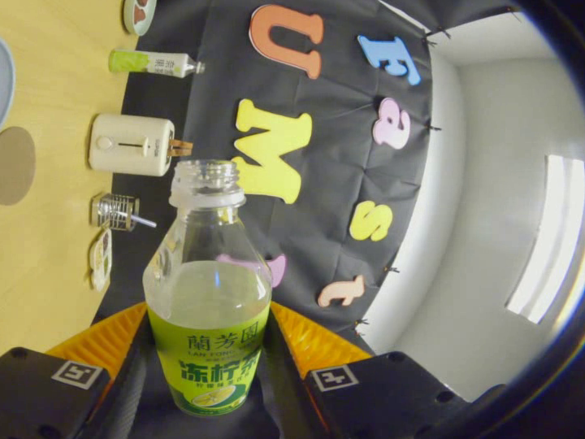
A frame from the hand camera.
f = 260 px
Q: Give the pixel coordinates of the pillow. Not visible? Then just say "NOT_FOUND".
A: NOT_FOUND
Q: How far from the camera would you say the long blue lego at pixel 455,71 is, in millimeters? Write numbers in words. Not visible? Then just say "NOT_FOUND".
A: NOT_FOUND
